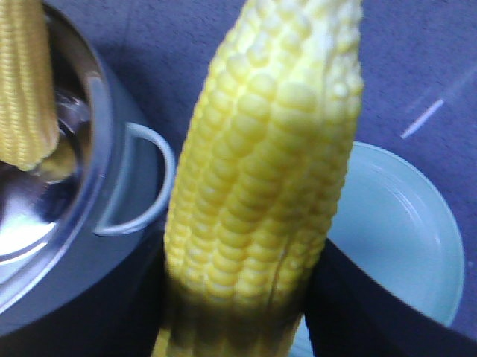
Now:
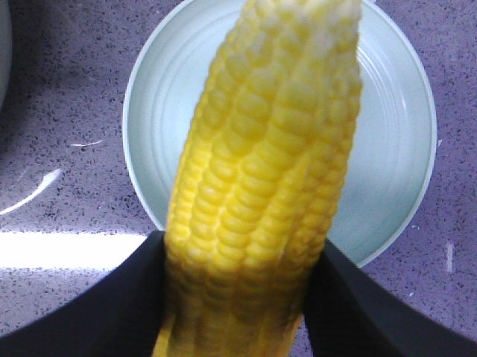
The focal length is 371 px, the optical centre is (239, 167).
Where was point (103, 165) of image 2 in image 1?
hidden
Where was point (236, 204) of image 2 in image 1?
moved
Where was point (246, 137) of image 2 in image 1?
moved
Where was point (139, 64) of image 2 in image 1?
hidden
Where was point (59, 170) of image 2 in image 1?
hidden
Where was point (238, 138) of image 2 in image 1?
moved
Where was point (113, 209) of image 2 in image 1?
hidden
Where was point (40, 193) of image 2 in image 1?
hidden
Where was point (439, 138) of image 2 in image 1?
[468, 262]
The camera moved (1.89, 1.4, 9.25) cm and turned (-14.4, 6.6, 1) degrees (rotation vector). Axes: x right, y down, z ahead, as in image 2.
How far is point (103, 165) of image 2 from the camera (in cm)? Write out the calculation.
Match in image 1: hidden, so can't triangulate
Estimated depth ≈ 24.6 cm
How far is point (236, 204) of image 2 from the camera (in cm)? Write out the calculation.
Match in image 1: it moved, so can't triangulate
Estimated depth ≈ 9.0 cm
